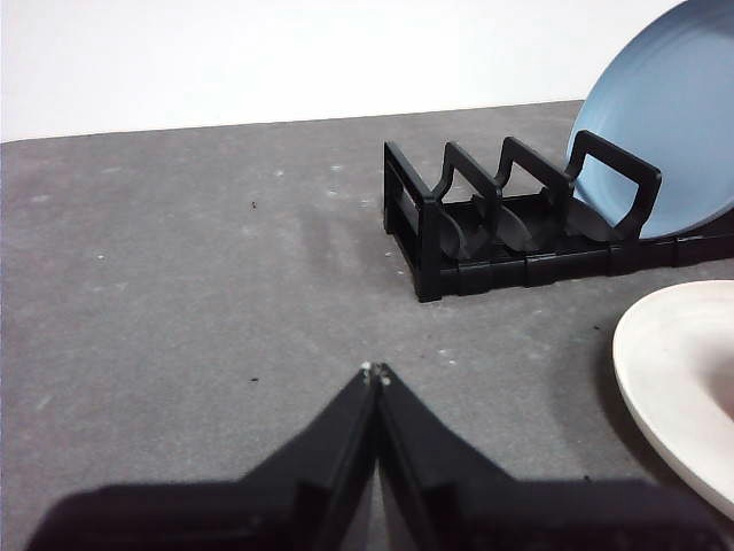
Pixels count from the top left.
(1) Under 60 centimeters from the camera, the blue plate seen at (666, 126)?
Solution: Yes.
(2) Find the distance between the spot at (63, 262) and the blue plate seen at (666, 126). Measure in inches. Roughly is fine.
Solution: About 20 inches.
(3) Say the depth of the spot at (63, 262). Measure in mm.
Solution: About 415 millimeters.
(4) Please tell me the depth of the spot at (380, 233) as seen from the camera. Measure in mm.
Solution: About 456 millimeters.
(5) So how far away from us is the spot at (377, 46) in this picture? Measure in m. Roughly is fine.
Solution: About 0.73 meters.
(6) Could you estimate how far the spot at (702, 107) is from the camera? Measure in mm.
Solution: About 405 millimeters.
